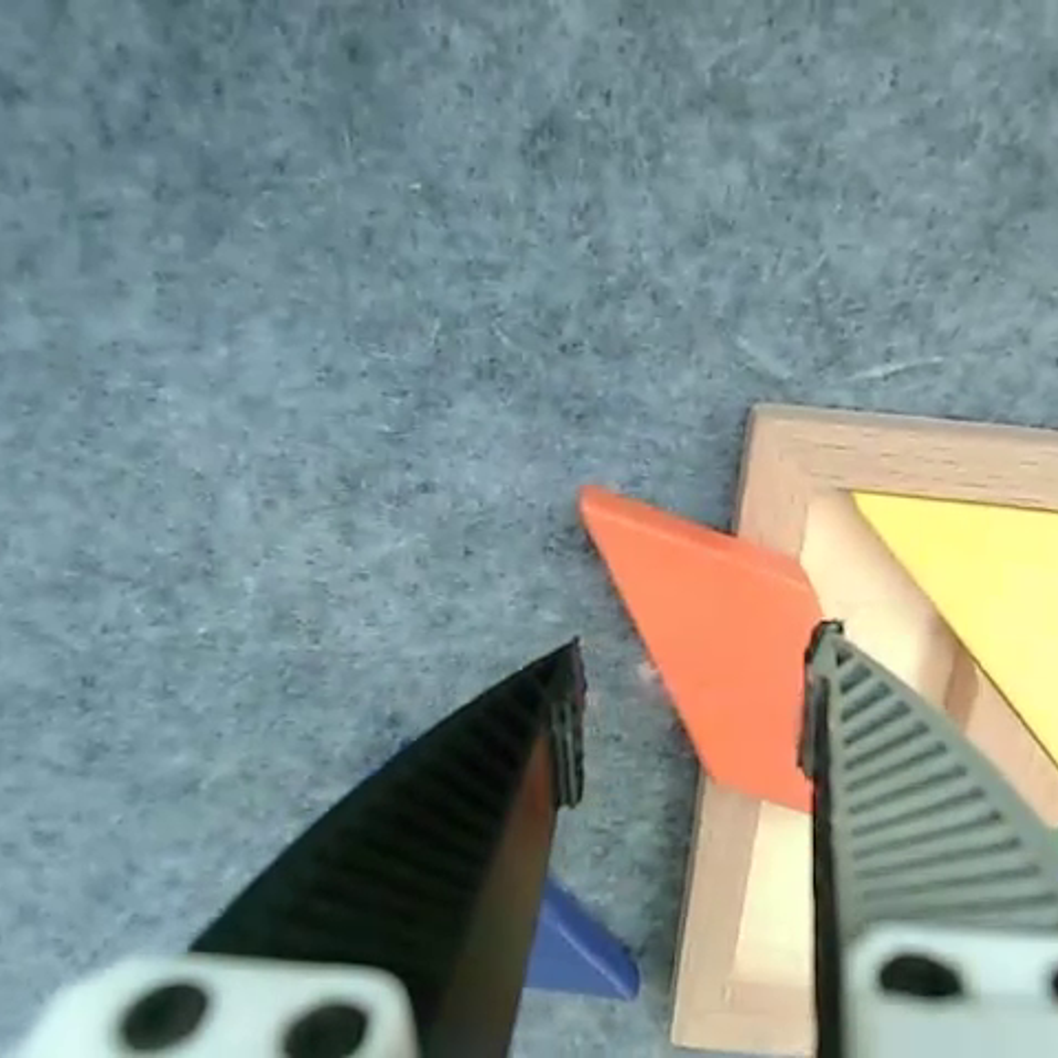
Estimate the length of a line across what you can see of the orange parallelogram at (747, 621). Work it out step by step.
True size ≈ 2.7 cm
Edges: (654, 668), (812, 590)
Apparent size = sqrt((812 - 654)^2 + (668 - 590)^2) = 176 px
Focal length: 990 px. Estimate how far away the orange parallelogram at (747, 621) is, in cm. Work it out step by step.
Distance from the camera = focal length * true size / apparent size = 990 * 2.7 / 176 = 15.2 cm
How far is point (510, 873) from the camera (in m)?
0.10
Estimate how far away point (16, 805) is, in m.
0.18
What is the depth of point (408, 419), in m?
0.15
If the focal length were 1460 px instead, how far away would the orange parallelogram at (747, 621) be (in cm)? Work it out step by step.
Distance from the camera = focal length * true size / apparent size = 1460 * 2.7 / 176 = 22.4 cm
